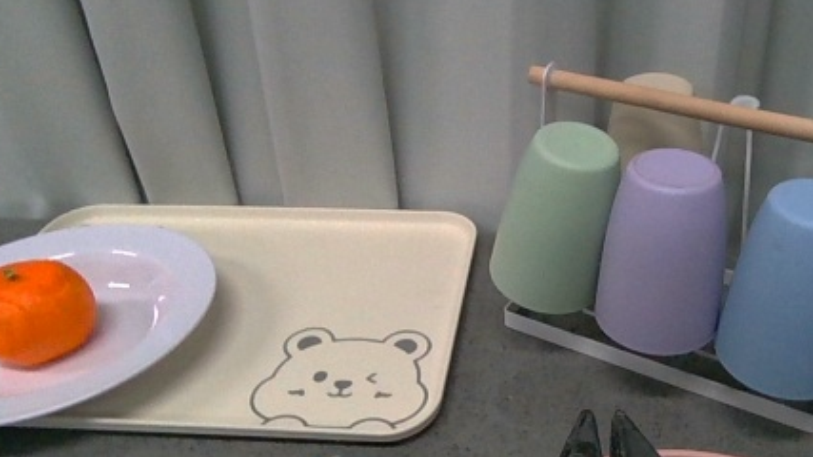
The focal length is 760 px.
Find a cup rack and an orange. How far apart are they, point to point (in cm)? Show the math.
Cup rack: pixel (695, 374), depth ≈ 50.4 cm
Orange: pixel (31, 307), depth ≈ 49.9 cm
Offset across the image ≈ 44.3 cm
Depth offset = 50.4 − 49.9 = 0.5 cm
Distance = √(offset across the image² + depth offset²) = √(44.3² + 0.5²) = 44.3 cm
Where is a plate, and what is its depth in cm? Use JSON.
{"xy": [149, 275], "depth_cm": 59.9}
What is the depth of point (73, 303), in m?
0.52
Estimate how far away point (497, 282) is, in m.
0.51
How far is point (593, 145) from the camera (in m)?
0.46
